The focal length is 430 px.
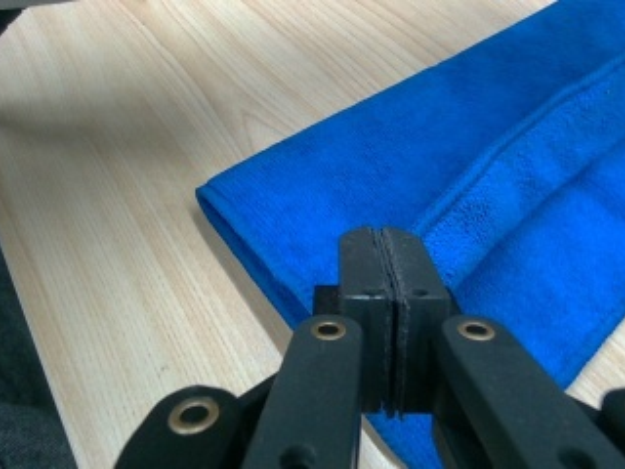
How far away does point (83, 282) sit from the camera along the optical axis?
18.3 cm

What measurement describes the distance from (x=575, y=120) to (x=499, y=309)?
102 millimetres

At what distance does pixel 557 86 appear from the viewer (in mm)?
229

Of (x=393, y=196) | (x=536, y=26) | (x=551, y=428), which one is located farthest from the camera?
(x=536, y=26)

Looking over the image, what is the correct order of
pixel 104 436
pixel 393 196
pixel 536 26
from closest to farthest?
pixel 104 436 < pixel 393 196 < pixel 536 26

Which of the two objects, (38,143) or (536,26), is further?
(536,26)

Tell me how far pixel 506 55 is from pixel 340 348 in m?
0.25

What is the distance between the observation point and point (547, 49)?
0.25m

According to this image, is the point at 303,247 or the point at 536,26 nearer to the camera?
the point at 303,247

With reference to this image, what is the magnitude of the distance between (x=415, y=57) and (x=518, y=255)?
0.481ft

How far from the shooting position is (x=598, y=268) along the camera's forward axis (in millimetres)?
170

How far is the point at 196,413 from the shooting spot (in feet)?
0.20

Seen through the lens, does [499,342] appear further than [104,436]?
No

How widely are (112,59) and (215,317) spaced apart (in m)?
0.19

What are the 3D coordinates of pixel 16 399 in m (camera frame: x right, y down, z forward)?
(-0.135, 0.076, 0.201)

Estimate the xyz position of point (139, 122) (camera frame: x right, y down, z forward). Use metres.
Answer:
(-0.093, -0.061, 0.235)

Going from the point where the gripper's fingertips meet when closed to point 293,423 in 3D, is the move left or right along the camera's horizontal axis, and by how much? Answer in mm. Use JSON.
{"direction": "left", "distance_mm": 18}

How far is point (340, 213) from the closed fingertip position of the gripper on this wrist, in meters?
0.08

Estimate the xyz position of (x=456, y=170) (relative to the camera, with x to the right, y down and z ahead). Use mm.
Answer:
(69, -30, 198)

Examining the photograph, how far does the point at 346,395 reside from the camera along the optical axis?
5.7cm

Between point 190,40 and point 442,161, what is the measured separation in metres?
0.18

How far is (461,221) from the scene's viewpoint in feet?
0.56

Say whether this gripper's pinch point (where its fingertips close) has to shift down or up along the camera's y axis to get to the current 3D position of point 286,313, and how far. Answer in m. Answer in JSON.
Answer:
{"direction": "down", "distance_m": 0.023}

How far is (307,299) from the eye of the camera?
0.16 m

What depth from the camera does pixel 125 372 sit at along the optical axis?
16.1 centimetres

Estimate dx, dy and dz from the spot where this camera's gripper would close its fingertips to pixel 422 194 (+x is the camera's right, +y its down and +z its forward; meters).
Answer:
(0.035, -0.027, 0.080)

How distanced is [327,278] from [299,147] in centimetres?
7.2
